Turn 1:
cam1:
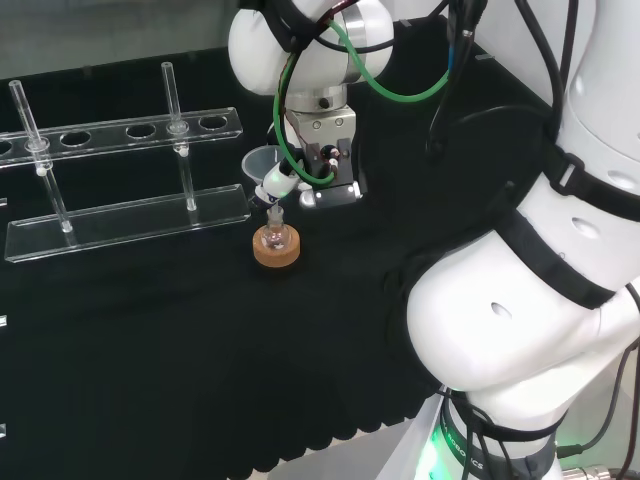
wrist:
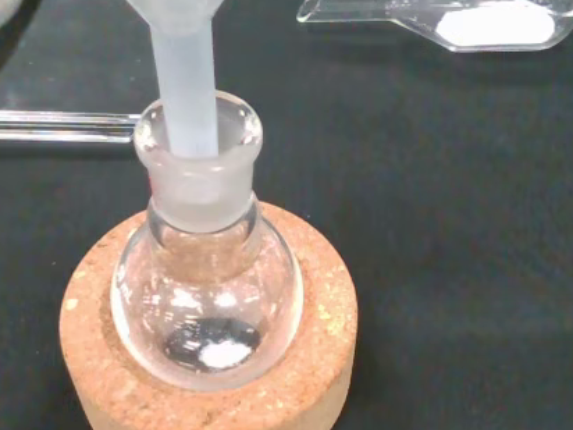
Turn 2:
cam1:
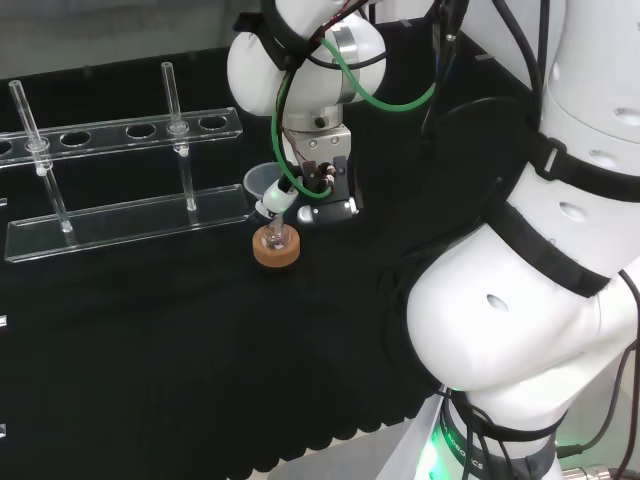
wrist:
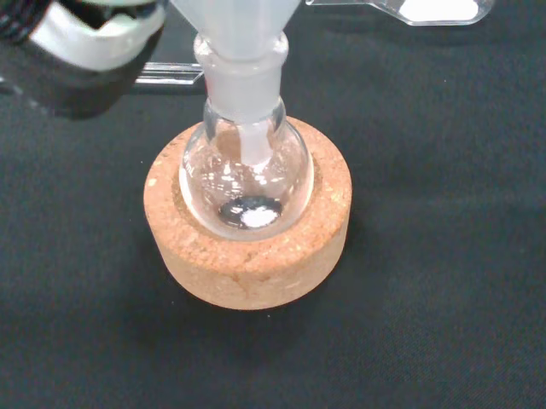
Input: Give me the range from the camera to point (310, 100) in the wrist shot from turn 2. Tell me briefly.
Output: Close to 10.4 inches.
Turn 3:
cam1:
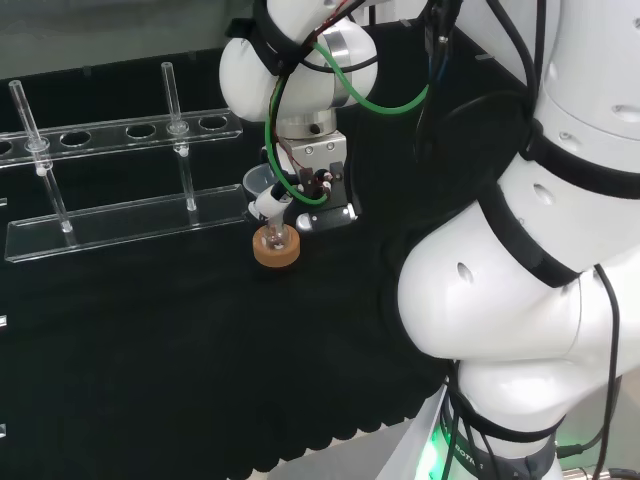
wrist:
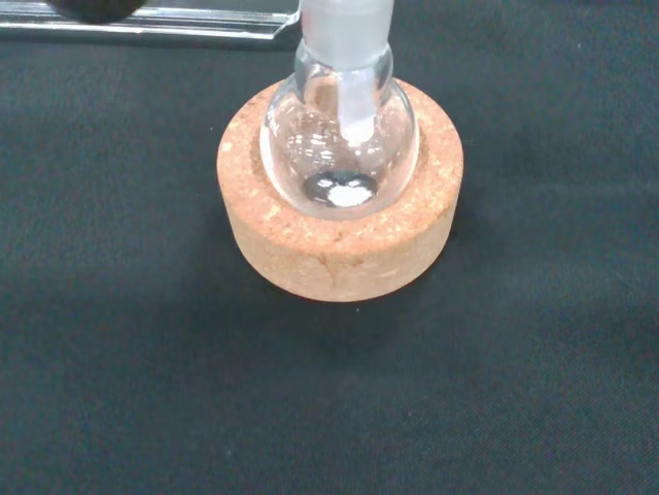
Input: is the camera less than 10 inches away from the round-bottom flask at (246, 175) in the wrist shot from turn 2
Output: Yes.
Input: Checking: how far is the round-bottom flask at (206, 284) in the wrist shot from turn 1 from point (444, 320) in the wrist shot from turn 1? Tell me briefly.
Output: Roughly 3.4 inches.
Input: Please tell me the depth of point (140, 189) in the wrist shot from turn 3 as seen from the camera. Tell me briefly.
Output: Point (140, 189) in the wrist shot from turn 3 sits about 9.0 inches away.
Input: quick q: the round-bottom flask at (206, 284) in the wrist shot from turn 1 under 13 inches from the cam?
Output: Yes.
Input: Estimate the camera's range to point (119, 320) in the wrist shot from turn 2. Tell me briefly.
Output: It's 7.7 inches away.
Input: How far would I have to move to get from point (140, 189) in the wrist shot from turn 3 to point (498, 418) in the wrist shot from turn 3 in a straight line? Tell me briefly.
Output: Close to 5.7 inches.
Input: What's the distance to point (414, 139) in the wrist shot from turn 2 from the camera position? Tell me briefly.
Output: The camera is 9.7 inches from point (414, 139) in the wrist shot from turn 2.
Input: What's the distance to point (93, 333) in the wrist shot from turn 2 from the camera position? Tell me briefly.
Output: That's 7.5 inches.
